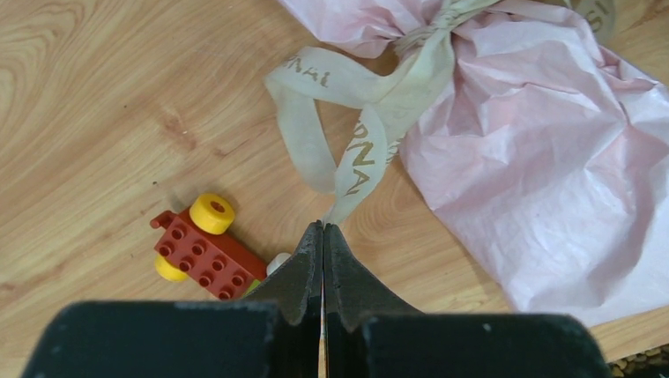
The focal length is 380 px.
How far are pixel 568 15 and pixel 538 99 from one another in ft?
0.12

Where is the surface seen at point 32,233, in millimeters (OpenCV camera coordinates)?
(-233, 34, 287)

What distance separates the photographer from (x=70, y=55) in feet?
0.80

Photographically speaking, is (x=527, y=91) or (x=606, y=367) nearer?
(x=606, y=367)

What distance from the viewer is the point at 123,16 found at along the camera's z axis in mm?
232

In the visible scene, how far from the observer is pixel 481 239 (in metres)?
0.19

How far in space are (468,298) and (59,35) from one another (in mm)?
321

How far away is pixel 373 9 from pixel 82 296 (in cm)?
30.5

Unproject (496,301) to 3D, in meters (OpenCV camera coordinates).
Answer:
(0.109, 0.076, 0.259)

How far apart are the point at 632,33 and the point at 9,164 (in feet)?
1.34

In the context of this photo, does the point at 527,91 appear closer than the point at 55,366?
No

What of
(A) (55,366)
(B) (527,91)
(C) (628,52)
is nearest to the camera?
(A) (55,366)

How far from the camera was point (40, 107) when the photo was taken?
0.838 feet

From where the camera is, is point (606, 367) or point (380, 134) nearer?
point (606, 367)

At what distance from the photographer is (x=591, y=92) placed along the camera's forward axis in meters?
0.15

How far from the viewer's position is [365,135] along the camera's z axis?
17.8 cm

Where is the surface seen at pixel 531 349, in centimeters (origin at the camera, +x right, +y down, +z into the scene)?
(1.7, 1.4, 3.2)

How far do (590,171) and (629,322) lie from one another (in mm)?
164

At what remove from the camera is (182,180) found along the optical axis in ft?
0.85

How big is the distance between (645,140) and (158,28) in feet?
0.85

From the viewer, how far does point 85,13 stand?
23.3 cm

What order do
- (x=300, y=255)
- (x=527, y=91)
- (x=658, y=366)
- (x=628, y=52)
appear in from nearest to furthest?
1. (x=300, y=255)
2. (x=527, y=91)
3. (x=628, y=52)
4. (x=658, y=366)

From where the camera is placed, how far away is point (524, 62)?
154 mm
